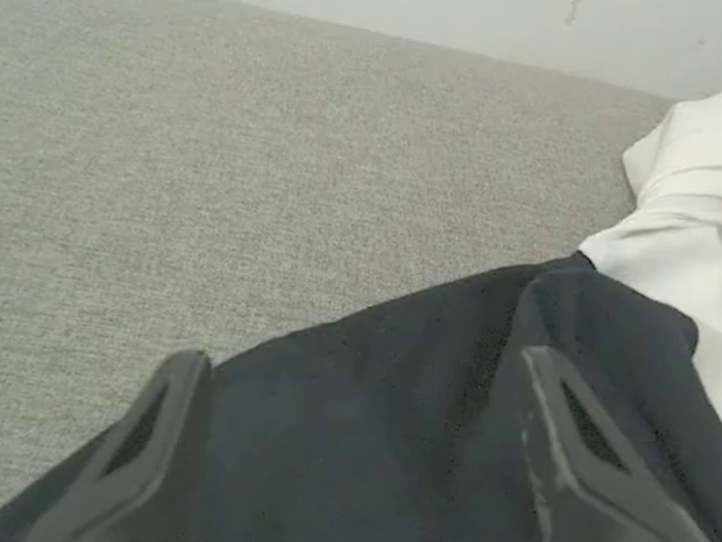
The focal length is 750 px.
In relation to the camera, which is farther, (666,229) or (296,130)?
(296,130)

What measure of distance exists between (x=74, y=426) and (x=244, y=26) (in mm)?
257

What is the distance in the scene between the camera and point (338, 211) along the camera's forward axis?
0.846ft

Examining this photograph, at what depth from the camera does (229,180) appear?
263 millimetres

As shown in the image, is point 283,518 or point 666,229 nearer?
point 283,518

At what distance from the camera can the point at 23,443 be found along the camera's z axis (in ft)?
0.580

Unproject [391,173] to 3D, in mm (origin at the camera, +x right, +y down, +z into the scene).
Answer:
(12, -37, 283)

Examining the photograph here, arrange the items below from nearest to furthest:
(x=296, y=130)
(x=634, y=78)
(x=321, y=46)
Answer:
1. (x=296, y=130)
2. (x=321, y=46)
3. (x=634, y=78)

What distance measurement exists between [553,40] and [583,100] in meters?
0.249

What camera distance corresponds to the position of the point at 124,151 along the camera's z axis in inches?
10.55

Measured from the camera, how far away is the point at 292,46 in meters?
0.371

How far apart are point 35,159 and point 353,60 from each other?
168 mm

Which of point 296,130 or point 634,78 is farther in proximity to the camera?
point 634,78

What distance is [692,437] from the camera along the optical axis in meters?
0.177

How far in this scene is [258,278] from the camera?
0.226 metres

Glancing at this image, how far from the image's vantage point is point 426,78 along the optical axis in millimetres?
364

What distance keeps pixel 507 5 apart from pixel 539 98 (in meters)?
0.248

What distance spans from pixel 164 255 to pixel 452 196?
0.351 feet

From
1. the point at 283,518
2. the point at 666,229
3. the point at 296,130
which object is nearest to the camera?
the point at 283,518

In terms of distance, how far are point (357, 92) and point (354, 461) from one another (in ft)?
0.687

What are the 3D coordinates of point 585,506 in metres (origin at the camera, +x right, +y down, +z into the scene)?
(0.023, 0.024, 0.076)

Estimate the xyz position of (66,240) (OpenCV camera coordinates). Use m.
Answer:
(-0.087, -0.009, 0.227)

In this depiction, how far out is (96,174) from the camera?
25.5 centimetres
